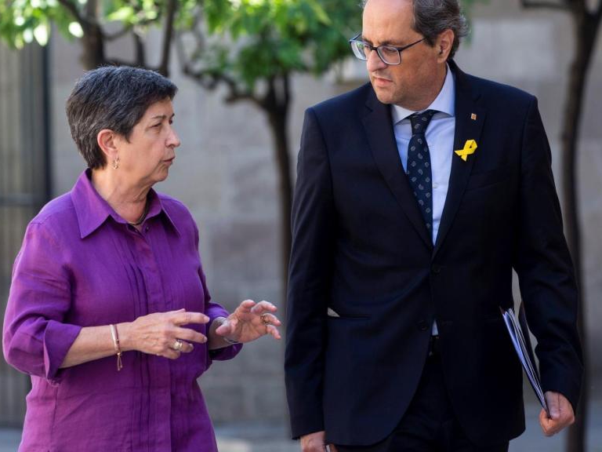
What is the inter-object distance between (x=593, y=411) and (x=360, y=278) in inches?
502

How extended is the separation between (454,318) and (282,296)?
10314 mm

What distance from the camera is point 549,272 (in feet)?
22.6

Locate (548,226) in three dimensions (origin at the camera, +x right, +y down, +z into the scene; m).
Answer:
(0.68, 0.00, 6.87)

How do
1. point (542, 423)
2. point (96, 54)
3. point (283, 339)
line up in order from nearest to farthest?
point (542, 423)
point (96, 54)
point (283, 339)

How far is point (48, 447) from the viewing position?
6511mm

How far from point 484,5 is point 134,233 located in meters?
12.8

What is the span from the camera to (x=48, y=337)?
620cm

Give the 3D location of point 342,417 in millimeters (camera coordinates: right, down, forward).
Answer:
(115, 525, 6825)

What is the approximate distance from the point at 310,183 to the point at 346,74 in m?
12.7

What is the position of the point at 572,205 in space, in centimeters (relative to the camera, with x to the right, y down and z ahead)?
(135, -10, 1238)

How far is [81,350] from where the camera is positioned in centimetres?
623

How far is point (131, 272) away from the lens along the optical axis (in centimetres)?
658

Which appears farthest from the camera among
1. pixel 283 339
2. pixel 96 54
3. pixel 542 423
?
pixel 283 339

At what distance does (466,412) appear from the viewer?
671 centimetres

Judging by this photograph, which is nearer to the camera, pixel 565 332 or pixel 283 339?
pixel 565 332

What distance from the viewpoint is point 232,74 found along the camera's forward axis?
686 inches

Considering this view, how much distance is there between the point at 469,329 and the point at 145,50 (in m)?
13.1

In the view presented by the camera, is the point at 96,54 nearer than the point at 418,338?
No

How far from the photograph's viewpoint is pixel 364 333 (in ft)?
22.5

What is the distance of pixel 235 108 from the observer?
779 inches

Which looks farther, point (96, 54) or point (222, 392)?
point (222, 392)

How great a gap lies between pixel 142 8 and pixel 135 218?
5717 millimetres
